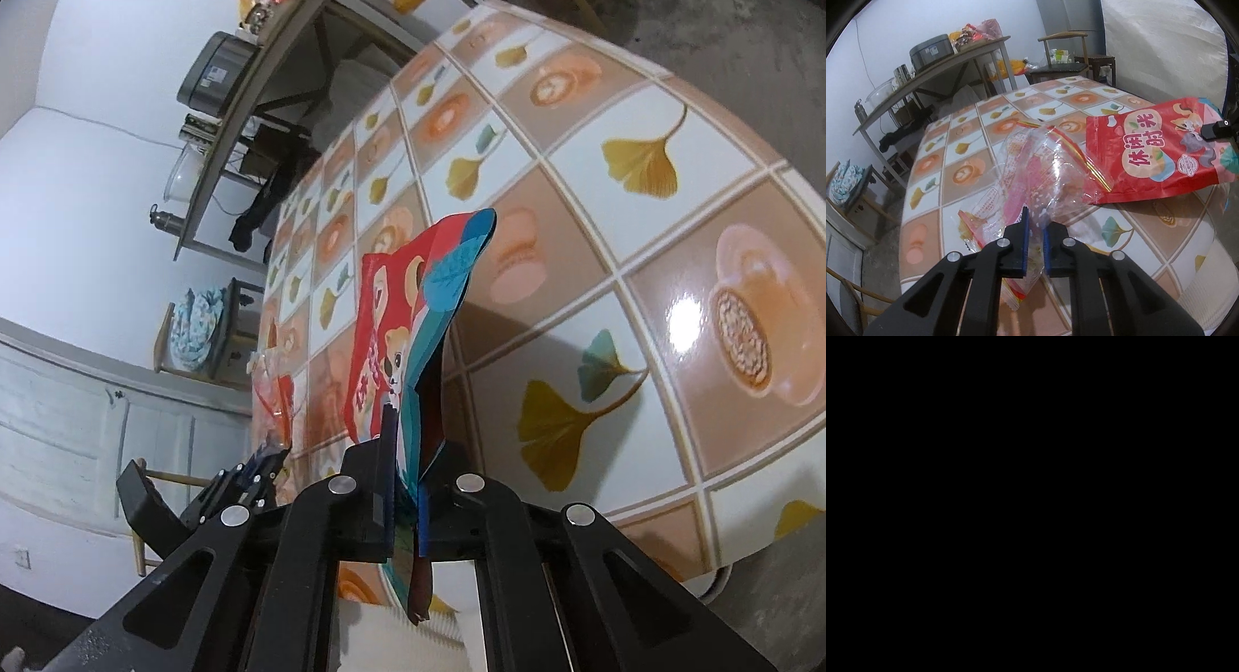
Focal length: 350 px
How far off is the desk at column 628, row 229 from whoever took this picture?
12.6 centimetres

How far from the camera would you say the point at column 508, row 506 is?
7.3 centimetres

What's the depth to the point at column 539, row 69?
20.1 centimetres

